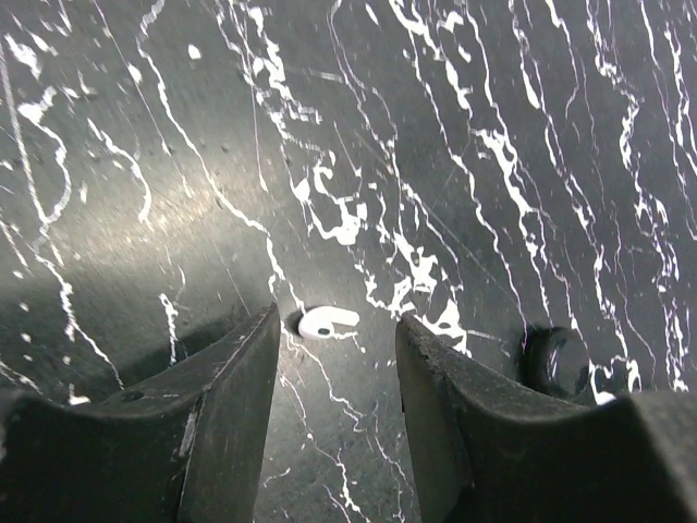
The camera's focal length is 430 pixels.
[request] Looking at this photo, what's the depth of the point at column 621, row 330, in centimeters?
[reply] 33.8 centimeters or so.
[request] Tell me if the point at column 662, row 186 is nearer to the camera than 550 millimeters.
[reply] yes
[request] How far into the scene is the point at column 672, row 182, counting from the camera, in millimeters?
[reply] 394 millimeters.
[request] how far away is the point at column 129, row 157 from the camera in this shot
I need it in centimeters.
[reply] Its depth is about 16.4 centimeters.
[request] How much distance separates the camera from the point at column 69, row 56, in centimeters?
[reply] 15.6 centimeters.
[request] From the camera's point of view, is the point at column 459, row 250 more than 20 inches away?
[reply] no
